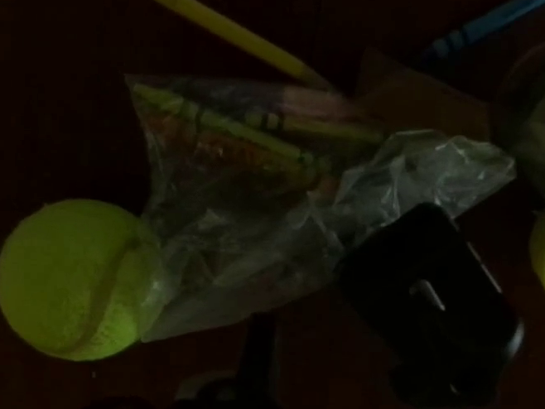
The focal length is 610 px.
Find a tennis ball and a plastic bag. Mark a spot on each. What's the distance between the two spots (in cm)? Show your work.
Tennis ball: at (78, 267), depth ≈ 21.7 cm
Plastic bag: at (284, 176), depth ≈ 22.2 cm
Difference in the image plane ≈ 8.1 cm
Depth difference = 22.2 - 21.7 = 0.5 cm
Distance = √(difference in the image plane² + depth difference²) = √(8.1² + 0.5²) = 8.1 cm
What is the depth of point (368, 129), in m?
0.24
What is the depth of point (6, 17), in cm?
22.7
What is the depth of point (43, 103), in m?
0.24
